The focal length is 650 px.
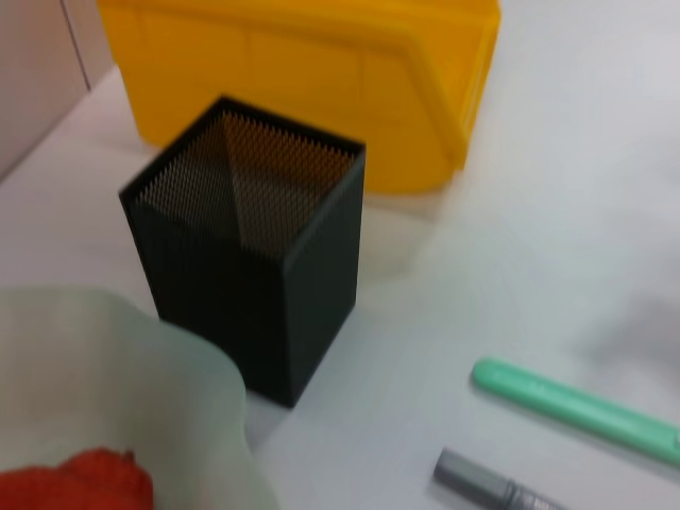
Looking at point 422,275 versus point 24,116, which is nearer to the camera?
point 422,275

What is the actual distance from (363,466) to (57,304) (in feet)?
0.510

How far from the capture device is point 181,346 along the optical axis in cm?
27.1

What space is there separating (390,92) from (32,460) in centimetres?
24.5

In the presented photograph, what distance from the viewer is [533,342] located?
1.120 feet

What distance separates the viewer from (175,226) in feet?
0.791

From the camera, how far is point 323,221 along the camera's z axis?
0.253 metres

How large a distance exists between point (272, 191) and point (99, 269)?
12.4 centimetres

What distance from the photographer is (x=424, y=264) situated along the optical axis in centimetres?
37.5

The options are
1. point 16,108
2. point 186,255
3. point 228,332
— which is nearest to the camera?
point 186,255

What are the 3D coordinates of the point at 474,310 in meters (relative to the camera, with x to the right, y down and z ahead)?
(0.077, 0.029, 0.354)

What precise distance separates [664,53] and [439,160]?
275 mm

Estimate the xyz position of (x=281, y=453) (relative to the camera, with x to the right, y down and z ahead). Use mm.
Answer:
(-24, 90, 300)

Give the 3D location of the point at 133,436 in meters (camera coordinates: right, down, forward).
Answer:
(-0.088, 0.079, 0.289)

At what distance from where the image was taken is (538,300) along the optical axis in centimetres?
36.0

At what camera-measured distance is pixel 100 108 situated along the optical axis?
462 millimetres

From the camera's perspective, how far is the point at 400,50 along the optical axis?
1.037 feet

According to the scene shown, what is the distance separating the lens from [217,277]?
0.255 meters

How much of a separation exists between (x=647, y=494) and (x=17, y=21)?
0.424 meters

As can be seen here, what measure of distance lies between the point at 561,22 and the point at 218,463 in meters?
0.469

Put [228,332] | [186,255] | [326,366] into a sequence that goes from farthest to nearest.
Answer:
[326,366]
[228,332]
[186,255]

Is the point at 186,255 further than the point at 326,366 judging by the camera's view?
No

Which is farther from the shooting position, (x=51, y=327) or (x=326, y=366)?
(x=326, y=366)
